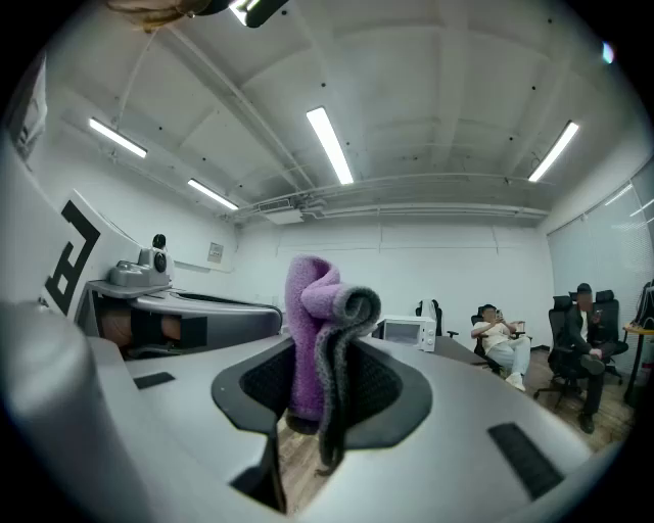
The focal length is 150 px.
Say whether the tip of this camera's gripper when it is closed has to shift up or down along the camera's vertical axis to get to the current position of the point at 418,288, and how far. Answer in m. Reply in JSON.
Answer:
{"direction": "down", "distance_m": 0.494}

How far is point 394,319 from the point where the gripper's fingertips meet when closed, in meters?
1.300

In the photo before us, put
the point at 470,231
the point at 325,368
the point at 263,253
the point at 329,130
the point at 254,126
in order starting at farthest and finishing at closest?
the point at 263,253
the point at 470,231
the point at 254,126
the point at 329,130
the point at 325,368

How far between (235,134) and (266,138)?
0.530m

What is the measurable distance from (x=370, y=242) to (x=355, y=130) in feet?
7.028

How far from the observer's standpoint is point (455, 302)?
7.521 ft

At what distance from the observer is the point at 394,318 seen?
1.230 metres

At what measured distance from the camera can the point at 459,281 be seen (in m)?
2.353

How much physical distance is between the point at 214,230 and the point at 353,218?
4.070 meters

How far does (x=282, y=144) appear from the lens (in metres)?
2.177

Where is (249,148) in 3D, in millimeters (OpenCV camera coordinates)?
(-1400, -2003, 2269)

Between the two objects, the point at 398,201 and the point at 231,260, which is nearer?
the point at 398,201

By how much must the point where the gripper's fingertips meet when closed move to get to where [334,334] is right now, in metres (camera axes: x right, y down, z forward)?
(0.011, -0.011, -0.026)

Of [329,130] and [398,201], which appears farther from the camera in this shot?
[398,201]

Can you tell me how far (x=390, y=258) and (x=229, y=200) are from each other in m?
3.639

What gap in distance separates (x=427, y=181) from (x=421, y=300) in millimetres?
2230

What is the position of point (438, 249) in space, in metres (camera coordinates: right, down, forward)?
(2.184, -0.189, 2.647)

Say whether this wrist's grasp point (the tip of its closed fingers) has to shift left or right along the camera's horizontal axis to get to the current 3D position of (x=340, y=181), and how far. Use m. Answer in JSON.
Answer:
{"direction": "right", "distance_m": 0.207}

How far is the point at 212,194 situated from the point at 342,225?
292.1 cm

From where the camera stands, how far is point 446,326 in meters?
2.252

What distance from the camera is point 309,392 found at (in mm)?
76

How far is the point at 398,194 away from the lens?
2.933 meters

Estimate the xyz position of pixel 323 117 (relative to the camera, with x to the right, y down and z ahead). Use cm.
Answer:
(-4.0, -141.3, 122.5)

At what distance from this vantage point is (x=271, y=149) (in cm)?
235.8

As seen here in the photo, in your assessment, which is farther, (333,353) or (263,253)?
(263,253)

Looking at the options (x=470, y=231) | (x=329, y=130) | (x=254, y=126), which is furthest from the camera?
(x=470, y=231)

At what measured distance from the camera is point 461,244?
2489 mm
